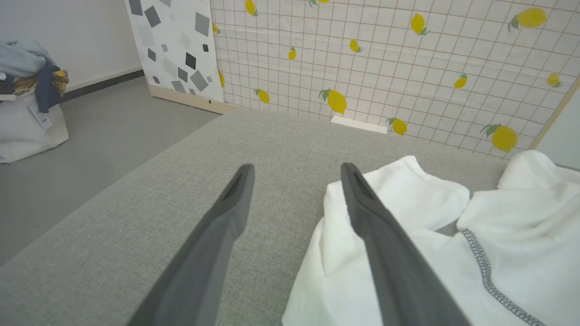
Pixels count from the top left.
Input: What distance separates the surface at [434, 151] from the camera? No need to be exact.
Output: It's about 14 inches away.
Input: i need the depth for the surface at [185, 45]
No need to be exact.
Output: Depth: 42 inches.
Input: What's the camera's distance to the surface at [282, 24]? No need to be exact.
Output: It's about 33 inches away.
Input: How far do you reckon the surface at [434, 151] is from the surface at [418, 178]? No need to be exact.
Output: Roughly 4 inches.
